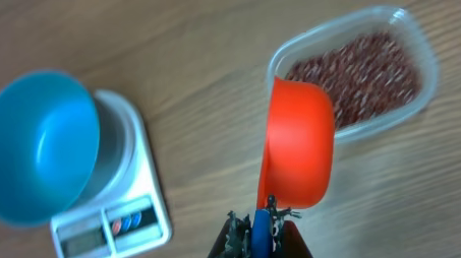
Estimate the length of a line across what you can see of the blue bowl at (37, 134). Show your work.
True size ≈ 16.8 cm
Edges: (6, 221), (65, 74)
Size in pixels = sqrt((65 - 6)^2 + (221 - 74)^2) = 158 px
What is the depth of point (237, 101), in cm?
42.3
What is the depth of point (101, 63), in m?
0.48
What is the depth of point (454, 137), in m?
0.36
